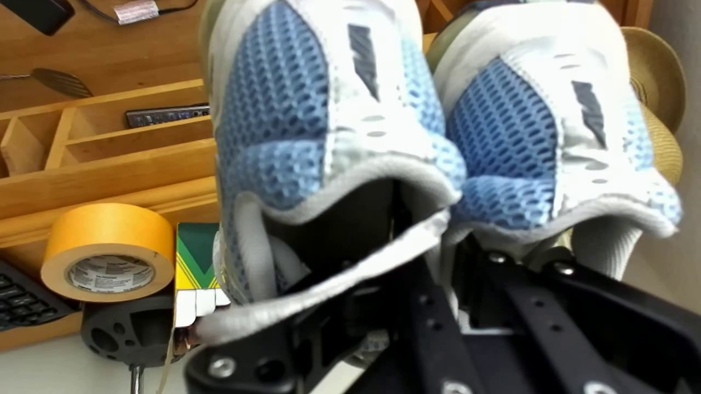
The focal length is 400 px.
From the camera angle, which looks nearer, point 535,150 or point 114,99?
point 535,150

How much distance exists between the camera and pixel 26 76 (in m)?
0.68

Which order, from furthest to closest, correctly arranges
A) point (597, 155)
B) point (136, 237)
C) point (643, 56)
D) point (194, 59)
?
point (194, 59)
point (643, 56)
point (136, 237)
point (597, 155)

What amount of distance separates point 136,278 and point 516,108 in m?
0.45

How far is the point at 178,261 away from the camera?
417 mm

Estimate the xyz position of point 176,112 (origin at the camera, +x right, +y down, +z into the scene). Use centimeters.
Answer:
(-27.1, -13.2, 61.5)

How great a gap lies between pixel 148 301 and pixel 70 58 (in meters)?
0.49

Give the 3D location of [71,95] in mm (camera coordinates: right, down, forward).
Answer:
(-503, -185, 719)

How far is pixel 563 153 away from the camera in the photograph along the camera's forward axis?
0.11 meters

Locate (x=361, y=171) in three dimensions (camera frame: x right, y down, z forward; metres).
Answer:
(0.002, -0.007, 0.095)

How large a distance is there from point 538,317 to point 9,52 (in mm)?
866

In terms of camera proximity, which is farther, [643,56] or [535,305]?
[643,56]

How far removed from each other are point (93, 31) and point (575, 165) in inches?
31.04

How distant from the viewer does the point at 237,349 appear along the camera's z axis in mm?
87

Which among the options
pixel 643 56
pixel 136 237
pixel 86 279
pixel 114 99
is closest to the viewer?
pixel 136 237

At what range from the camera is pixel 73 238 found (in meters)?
0.37

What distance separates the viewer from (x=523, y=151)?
0.12 metres

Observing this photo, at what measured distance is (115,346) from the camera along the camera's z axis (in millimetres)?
477

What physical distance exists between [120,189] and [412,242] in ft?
1.42

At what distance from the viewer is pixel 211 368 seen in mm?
81

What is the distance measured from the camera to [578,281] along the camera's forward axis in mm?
114

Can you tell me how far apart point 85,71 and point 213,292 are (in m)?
0.55

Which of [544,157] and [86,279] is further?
[86,279]
